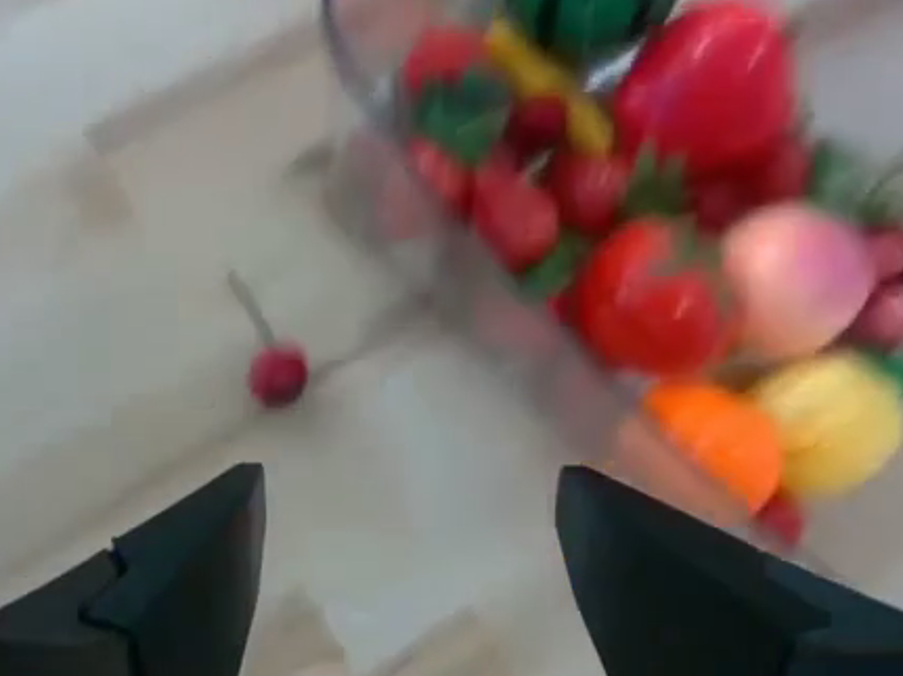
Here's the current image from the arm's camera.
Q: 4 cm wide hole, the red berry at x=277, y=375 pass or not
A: yes
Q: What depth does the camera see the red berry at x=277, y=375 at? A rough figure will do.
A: 23 cm
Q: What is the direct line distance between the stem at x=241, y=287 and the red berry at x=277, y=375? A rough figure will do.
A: 4 cm
